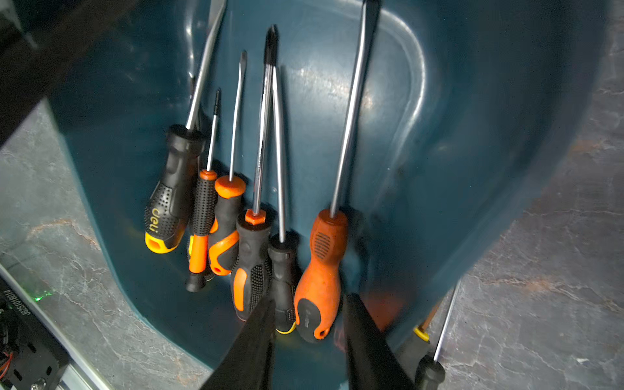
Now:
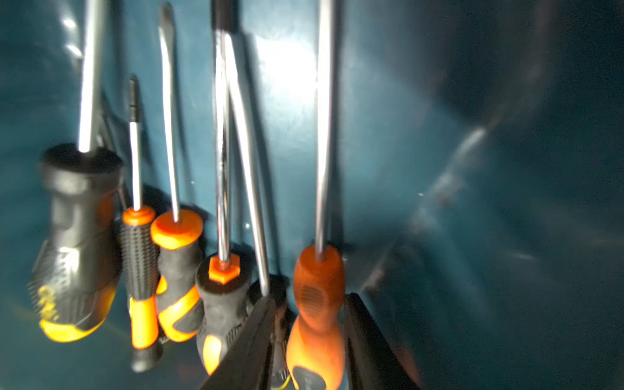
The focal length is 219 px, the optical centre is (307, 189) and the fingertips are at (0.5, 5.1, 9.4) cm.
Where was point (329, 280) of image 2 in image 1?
[337, 230]
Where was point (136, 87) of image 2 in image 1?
[219, 94]
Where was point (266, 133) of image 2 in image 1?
[290, 124]
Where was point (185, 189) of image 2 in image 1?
[237, 161]
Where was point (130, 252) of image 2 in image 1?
[200, 198]
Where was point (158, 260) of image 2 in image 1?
[215, 207]
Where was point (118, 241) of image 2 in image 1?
[194, 190]
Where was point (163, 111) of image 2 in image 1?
[234, 109]
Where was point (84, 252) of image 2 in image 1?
[178, 190]
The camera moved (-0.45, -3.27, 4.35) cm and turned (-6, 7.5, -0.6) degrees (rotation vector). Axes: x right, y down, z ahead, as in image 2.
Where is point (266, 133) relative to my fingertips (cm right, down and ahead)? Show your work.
Same point in image 1: (290, 124)
Lens distortion: small, but non-square pixels can throw off triangulation
Estimated depth ≈ 8.0 cm
Right of the camera = (x − centre x) × depth / focal length = (266 − 307) × 8.0 / 219 = -1.5 cm
Down from the camera = (y − centre y) × depth / focal length = (133 − 189) × 8.0 / 219 = -2.0 cm
From the fingertips = (right, down, depth) − fingertips = (-1.5, -2.0, 8.0) − (0.5, 5.1, 9.4) = (-2.0, -7.1, -1.4) cm
Between the fingers? no
